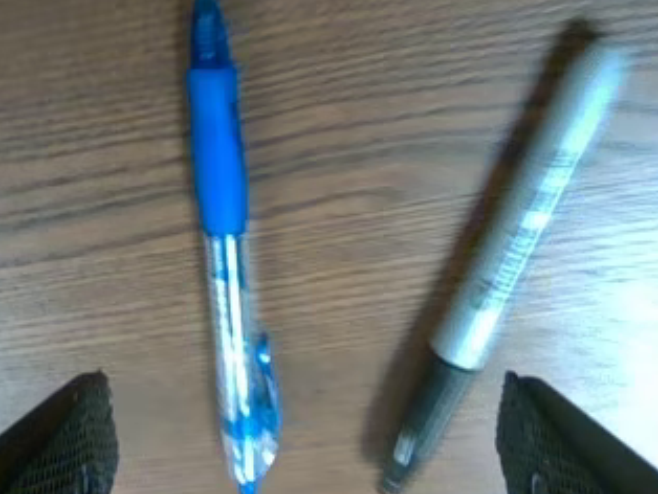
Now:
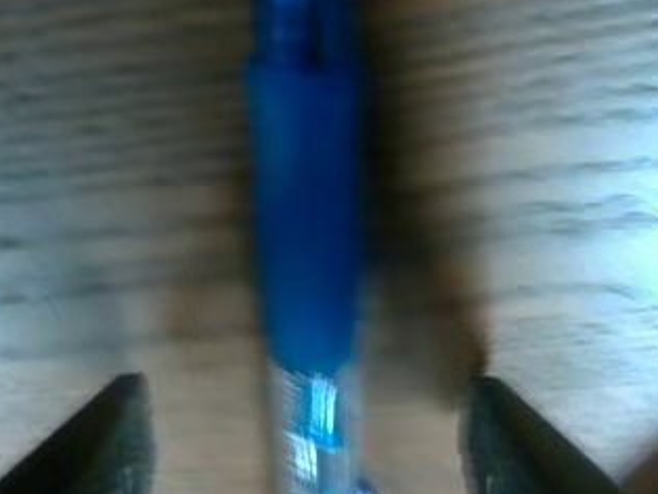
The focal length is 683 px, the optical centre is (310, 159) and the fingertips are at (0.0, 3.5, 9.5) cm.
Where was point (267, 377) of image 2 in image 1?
[203, 252]
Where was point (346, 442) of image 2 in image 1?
[246, 287]
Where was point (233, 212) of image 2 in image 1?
[181, 155]
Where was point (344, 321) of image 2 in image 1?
[242, 205]
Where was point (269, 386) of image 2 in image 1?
[204, 257]
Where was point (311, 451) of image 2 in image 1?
[226, 291]
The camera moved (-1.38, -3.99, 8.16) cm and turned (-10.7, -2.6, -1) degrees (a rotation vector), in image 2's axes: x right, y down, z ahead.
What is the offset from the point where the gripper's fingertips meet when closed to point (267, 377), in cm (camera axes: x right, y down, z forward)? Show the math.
In image 1: (203, 252)
Lens distortion: small
Without the rotation = (203, 252) rotated by (10.7, 2.6, 1) degrees = (235, 122)
Disparity in y = 122 − 377 = -255 px
Pixels from centre = 122 − 159 = -37 px
Depth = (focal length × move down − pixels from centre × move ahead) / disparity = (683 × (-3.99) − (-37) × 8.16) / (-255) = (-2725.17 − (-301.92)) / (-255) = -2423.25 / (-255) = 9.5 cm
Right of the camera = (x − centre x) × depth / focal length = (267 − 310) × 9.5 / 683 = -0.6 cm
Down from the camera = (y − centre y) × depth / focal length = (377 − 159) × 9.5 / 683 = 3.0 cm
From the fingertips = (right, down, depth) − fingertips = (-0.6, 3.0, 9.5) − (0.0, 3.5, 9.5) = (-0.6, -0.5, 0.0) cm
Between the fingers? yes
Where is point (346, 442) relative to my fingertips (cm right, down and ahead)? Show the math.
In image 1: (246, 287)
Lens distortion: small
Without the rotation = (246, 287) rotated by (10.7, 2.6, 1) degrees = (277, 157)
Disparity in y = 157 − 442 = -285 px
Pixels from centre = 157 − 159 = -2 px
Depth = (focal length × move down − pixels from centre × move ahead) / disparity = (683 × (-3.99) − (-2) × 8.16) / (-285) = (-2725.17 − (-16.32)) / (-285) = -2708.85 / (-285) = 9.5 cm
Right of the camera = (x − centre x) × depth / focal length = (346 − 310) × 9.5 / 683 = 0.5 cm
Down from the camera = (y − centre y) × depth / focal length = (442 − 159) × 9.5 / 683 = 3.9 cm
From the fingertips = (right, down, depth) − fingertips = (0.5, 3.9, 9.5) − (0.0, 3.5, 9.5) = (0.5, 0.4, 0.0) cm
Between the fingers? yes
